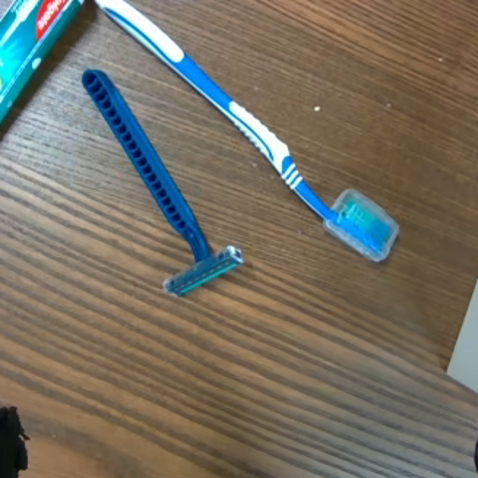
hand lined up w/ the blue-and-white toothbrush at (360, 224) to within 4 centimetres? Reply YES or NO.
NO

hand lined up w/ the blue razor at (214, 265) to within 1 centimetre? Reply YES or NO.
NO

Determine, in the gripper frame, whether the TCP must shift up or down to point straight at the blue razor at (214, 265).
down

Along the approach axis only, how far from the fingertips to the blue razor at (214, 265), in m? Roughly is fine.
0.13

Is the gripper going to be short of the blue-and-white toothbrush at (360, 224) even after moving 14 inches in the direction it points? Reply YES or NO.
NO

